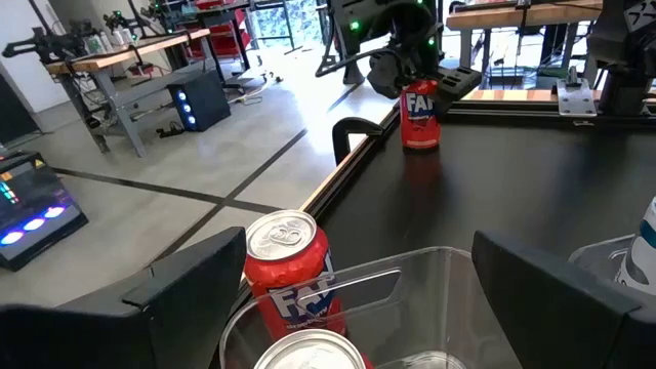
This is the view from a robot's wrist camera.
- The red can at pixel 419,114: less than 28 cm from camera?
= no
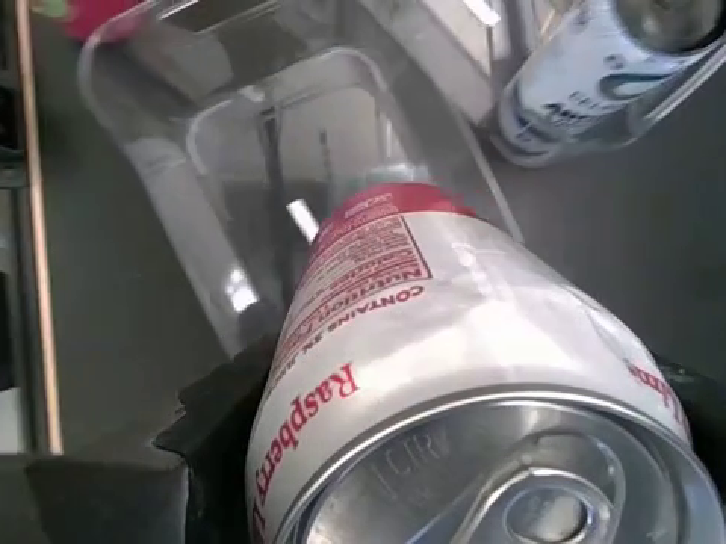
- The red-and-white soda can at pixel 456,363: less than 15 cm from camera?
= yes
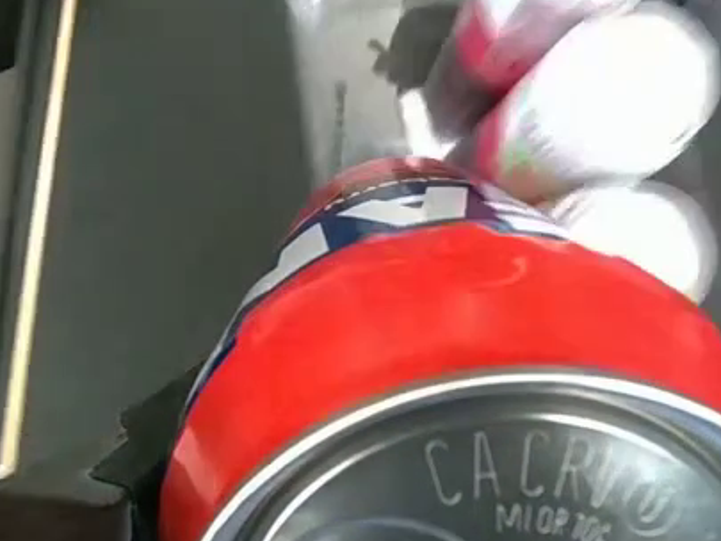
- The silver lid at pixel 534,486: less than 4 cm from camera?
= no
